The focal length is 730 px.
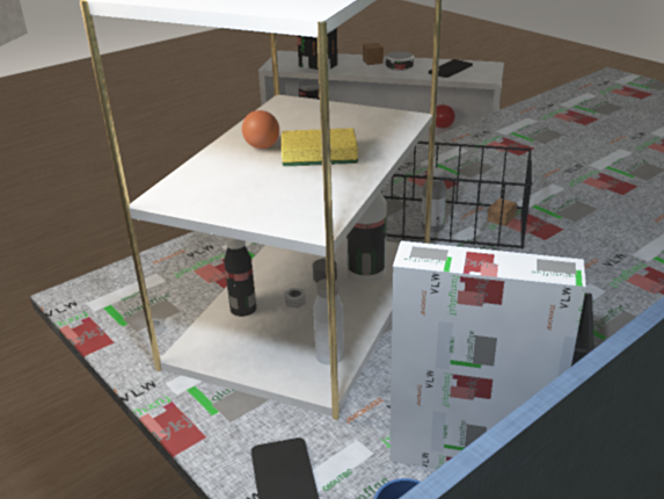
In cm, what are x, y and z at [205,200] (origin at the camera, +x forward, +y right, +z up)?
(97.8, -16.7, 6.5)

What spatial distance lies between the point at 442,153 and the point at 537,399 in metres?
1.14

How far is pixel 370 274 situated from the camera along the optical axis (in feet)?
4.12

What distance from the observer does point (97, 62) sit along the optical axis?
861 millimetres

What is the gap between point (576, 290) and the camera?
748mm

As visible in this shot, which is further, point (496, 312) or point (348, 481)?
point (348, 481)

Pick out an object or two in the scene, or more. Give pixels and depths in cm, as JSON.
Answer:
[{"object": "bottle", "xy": [322, 324], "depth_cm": 104.7}, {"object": "ball", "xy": [261, 129], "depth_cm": 107.6}, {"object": "nut", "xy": [294, 297], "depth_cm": 120.4}]

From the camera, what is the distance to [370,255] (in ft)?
4.05

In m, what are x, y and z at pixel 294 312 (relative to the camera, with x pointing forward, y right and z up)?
(1.197, -0.060, -0.103)

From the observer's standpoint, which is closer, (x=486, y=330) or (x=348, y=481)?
(x=486, y=330)

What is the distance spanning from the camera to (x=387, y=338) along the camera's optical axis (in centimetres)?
115.8

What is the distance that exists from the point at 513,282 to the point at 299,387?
40.4cm

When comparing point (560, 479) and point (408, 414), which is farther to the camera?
point (408, 414)

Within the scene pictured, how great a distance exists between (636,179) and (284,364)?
0.96 metres

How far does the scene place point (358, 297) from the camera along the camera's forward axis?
1228 millimetres

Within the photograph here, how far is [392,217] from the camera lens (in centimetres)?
148.7

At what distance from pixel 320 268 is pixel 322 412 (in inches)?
12.07

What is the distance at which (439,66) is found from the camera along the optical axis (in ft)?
7.20
